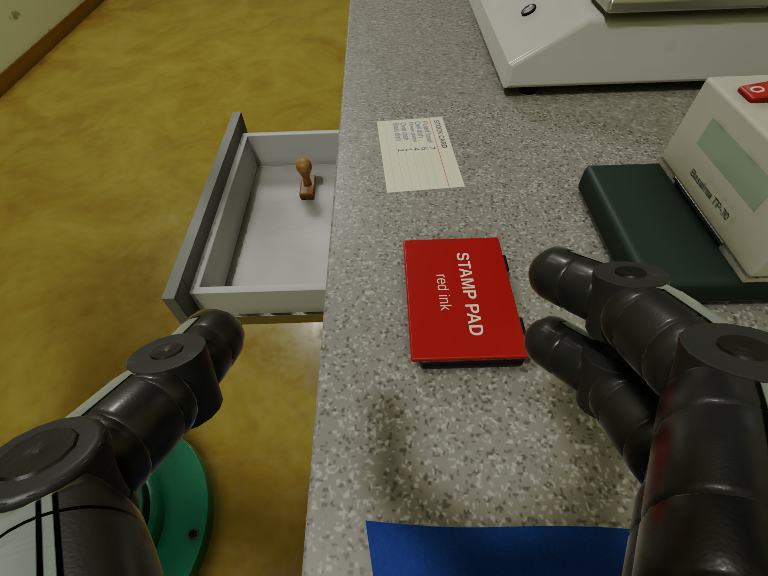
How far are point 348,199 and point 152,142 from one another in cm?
213.1

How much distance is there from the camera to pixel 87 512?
6.1cm

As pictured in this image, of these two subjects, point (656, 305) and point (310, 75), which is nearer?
point (656, 305)

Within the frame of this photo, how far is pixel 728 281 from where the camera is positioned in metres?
0.289

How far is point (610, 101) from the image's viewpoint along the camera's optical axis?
1.614 feet

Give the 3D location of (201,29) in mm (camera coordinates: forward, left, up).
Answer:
(2938, 1295, 1834)

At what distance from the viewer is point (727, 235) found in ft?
0.979

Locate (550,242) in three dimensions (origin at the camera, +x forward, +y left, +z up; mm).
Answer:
(355, -143, 39)

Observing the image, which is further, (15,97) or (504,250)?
(15,97)

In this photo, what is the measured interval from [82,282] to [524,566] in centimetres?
178.2

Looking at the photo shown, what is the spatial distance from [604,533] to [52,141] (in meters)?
2.760

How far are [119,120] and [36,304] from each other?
1225 mm

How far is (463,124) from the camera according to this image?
47.0 centimetres

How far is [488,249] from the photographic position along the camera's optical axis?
13.00 inches

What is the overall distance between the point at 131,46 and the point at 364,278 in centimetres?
339.2

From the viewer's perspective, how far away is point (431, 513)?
0.232 metres

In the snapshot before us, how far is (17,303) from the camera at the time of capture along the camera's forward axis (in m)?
1.480

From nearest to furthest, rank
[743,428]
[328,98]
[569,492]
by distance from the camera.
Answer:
[743,428] → [569,492] → [328,98]

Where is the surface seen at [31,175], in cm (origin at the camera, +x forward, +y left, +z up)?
(194.1, 165.2, 52.7)

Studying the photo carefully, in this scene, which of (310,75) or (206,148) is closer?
(206,148)

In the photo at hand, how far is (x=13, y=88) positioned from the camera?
8.109 ft

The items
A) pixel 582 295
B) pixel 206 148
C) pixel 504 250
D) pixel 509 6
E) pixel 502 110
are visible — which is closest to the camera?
pixel 582 295

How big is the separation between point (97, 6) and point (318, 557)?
444.1 cm
